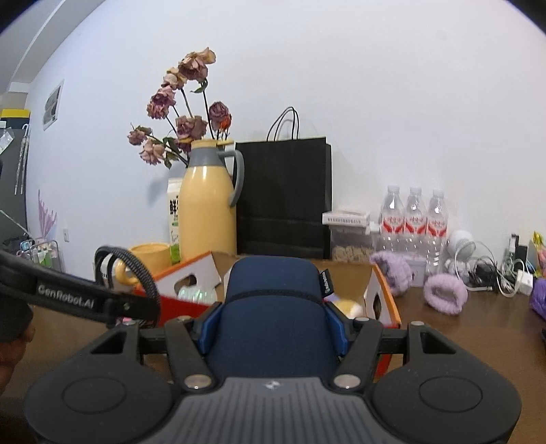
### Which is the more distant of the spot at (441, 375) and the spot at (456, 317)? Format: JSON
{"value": "spot at (456, 317)"}

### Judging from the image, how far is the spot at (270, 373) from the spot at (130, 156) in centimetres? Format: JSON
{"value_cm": 111.9}

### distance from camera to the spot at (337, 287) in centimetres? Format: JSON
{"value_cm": 44.7}

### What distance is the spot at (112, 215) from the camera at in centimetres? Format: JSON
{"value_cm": 102.7}

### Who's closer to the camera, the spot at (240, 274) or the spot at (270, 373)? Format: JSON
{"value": "spot at (270, 373)"}

